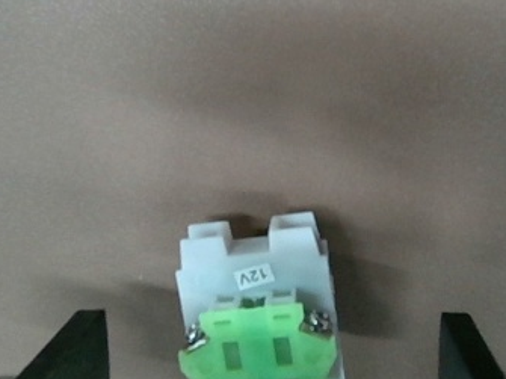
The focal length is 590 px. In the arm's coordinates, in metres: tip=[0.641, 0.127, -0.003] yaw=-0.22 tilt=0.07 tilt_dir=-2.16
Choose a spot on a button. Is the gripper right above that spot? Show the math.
Button: pixel (266, 363)
Spot straight below the gripper: (273, 347)
Gap right in the image ~ 0.002 m
Gap up in the image ~ 0.011 m (measured parallel to the ground, though from here the point appears below the landing spot)
Image right, in the arm's axes = (cos(yaw), sin(yaw)) = (cos(-0.22), sin(-0.22)) = (0.976, -0.218)
Image up, in the arm's axes = (-sin(yaw), cos(yaw)) = (0.218, 0.976)
Move = gap right * image right + gap up * image up = 0.002 * (0.976, -0.218) + 0.011 * (0.218, 0.976) = (0.004, 0.010) m
Target = tip + move = (0.641, 0.127) + (0.004, 0.010) = (0.645, 0.137) m
Length of the move = sqrt(0.004**2 + 0.010**2) = 0.011 m
Lined up (within 0.02 m)? 0.011 < 0.02, so yes
